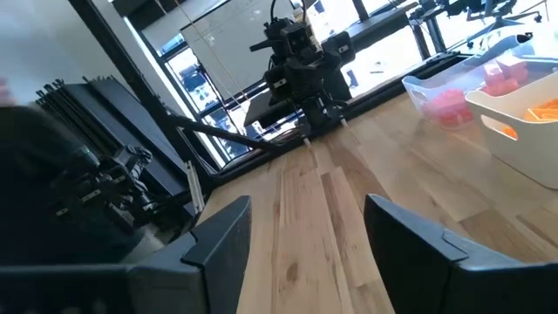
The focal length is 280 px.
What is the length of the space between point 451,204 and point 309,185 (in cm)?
26.6

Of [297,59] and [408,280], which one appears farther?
[297,59]

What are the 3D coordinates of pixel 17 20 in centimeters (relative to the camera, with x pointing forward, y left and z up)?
(227.8, 216.3, 110.8)

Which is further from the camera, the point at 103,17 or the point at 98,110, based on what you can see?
the point at 98,110

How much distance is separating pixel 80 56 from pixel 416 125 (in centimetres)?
319.1

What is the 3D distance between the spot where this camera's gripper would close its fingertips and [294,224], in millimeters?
360

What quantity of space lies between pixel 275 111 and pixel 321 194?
0.708m

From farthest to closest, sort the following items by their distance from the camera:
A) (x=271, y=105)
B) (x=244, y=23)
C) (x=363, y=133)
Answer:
(x=244, y=23) > (x=271, y=105) > (x=363, y=133)

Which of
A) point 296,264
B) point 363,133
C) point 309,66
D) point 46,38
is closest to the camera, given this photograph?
point 296,264

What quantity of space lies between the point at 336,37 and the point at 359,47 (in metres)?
0.553

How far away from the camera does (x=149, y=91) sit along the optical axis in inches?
27.71

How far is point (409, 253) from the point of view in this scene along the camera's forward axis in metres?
0.074

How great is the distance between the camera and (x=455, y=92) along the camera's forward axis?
42.2cm

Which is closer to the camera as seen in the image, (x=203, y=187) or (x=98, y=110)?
(x=203, y=187)

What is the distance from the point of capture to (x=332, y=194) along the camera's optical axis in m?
0.479

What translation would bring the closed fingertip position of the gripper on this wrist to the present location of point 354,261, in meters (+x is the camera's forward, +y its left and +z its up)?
(0.219, -0.071, -0.102)

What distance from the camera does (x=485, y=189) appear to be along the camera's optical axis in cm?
32.3

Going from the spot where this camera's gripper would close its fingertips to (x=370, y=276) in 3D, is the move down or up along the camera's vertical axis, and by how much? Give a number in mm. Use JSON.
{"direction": "down", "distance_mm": 107}

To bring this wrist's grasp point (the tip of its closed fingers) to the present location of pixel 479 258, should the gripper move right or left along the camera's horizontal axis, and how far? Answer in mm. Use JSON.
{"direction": "right", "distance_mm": 31}

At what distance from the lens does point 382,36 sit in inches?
41.64

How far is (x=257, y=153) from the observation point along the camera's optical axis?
842mm

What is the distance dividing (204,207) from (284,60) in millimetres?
421

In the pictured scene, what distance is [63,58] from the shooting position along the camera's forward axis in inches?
98.03

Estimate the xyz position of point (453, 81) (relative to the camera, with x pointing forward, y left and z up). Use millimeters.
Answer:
(418, -252, 113)

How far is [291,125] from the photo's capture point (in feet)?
3.236

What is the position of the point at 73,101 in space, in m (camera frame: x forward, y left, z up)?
(2.348, 1.770, 0.467)

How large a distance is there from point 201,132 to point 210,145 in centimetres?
8.4
